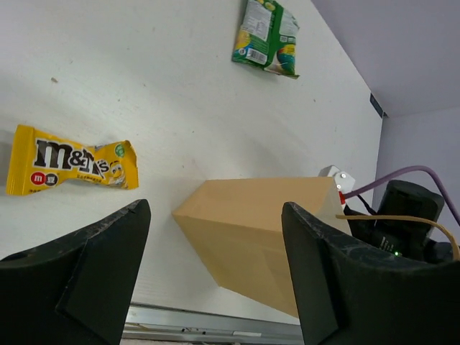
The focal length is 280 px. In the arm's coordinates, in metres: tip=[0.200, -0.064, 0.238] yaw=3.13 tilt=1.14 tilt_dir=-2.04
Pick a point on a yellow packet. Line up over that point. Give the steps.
Yellow packet: pixel (45, 159)
Where the gripper would land: (78, 199)
Error right in the image ≈ -0.040 m
Error up in the image ≈ 0.039 m
Image right, in the arm's axes = (cos(yaw), sin(yaw)) = (cos(3.13), sin(3.13)) = (-1.000, 0.012)
Image up, in the arm's axes = (-sin(yaw), cos(yaw)) = (-0.012, -1.000)
Move = error right × image right + error up × image up = -0.040 × (-1.000, 0.012) + 0.039 × (-0.012, -1.000) = (0.040, -0.039) m
Goal = tip + move = (0.200, -0.064) + (0.040, -0.039) = (0.240, -0.103) m
Length of the move = √(0.040² + (-0.039)²) = 0.056 m
Lined up already (within 0.02 m)? 0.056 ≥ 0.02, so no
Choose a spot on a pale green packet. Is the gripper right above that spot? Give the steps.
Pale green packet: pixel (266, 41)
Where the gripper would land: (78, 199)
Error right in the image ≈ 0.282 m
Error up in the image ≈ 0.275 m
Image right, in the arm's axes = (cos(yaw), sin(yaw)) = (cos(3.13), sin(3.13)) = (-1.000, 0.012)
Image up, in the arm's axes = (-sin(yaw), cos(yaw)) = (-0.012, -1.000)
Move = error right × image right + error up × image up = 0.282 × (-1.000, 0.012) + 0.275 × (-0.012, -1.000) = (-0.285, -0.272) m
Goal = tip + move = (0.200, -0.064) + (-0.285, -0.272) = (-0.085, -0.336) m
Length of the move = √((-0.285)² + (-0.272)²) = 0.394 m
Lined up (within 0.02 m)? 0.394 ≥ 0.02, so no
